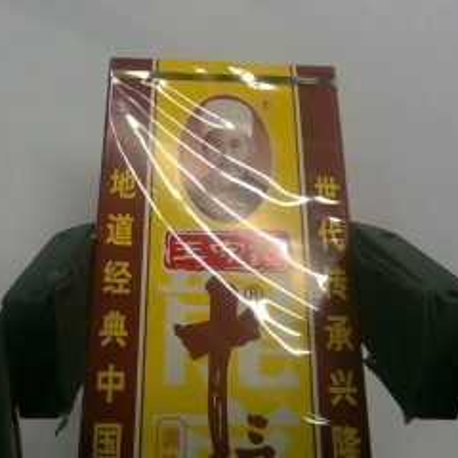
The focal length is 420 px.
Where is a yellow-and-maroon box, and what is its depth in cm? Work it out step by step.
Location: (226, 376)
Edges: (96, 258), (348, 258)
Size in the image = 348 - 96 = 252 px
True size ≈ 5.4 cm
Distance = focal length * true size / size in the image = 420 * 5.4 / 252 = 9.0 cm
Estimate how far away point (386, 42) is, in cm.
20.2
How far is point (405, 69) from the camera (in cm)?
19.6
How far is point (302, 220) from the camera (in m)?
0.092
